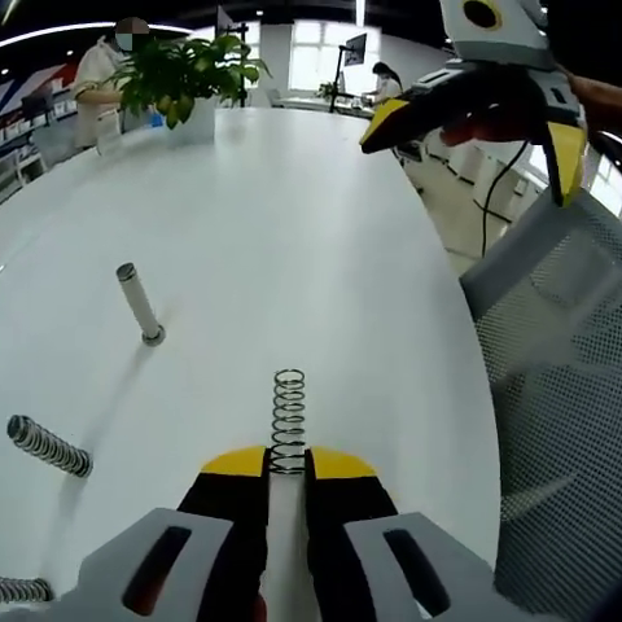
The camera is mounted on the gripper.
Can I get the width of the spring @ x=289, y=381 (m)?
0.017m
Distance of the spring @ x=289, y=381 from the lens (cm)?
15.7cm
